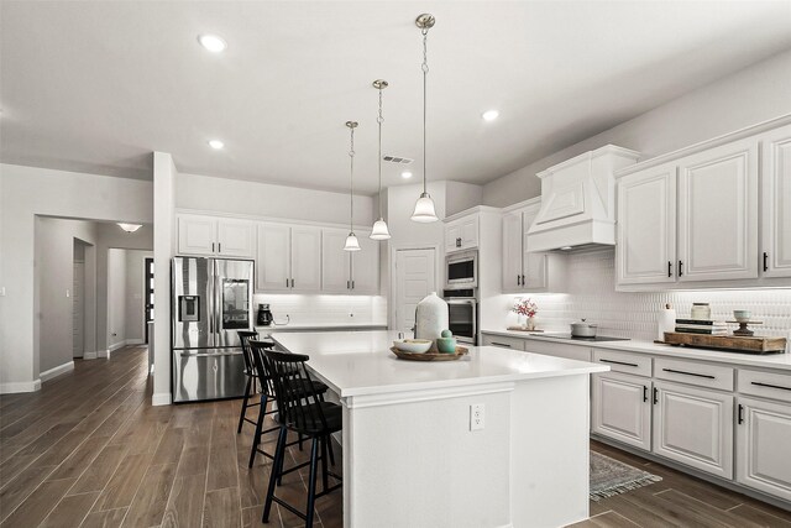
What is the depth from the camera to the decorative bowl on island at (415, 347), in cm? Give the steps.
Opposite edges: (393, 345), (431, 345)
Physical size across the view ≈ 21.7 cm
Size in pixels = 431 - 393 = 38 px
Focal length ≈ 430 px
Distance = focal length * physical size / size in pixels = 430 * 21.7 / 38 = 245.6 cm
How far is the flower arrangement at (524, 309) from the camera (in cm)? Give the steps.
Opposite edges: (511, 308), (538, 308)
Physical size across the view ≈ 31.4 cm
Size in pixels = 538 - 511 = 27 px
Distance = focal length * physical size / size in pixels = 430 * 31.4 / 27 = 500.1 cm
